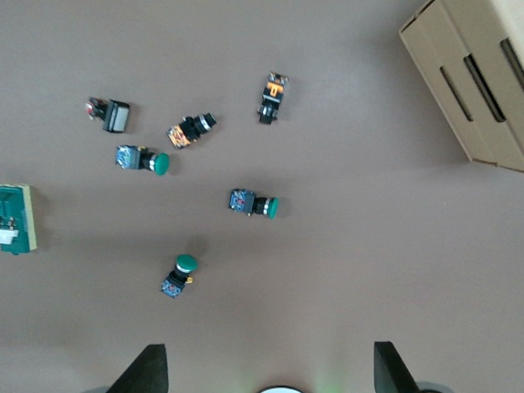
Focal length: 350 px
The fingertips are 18.1 in off the floor.
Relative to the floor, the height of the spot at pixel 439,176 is 0.0 in.
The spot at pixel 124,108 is 0.7 in above the floor.
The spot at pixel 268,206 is 1.0 in above the floor.
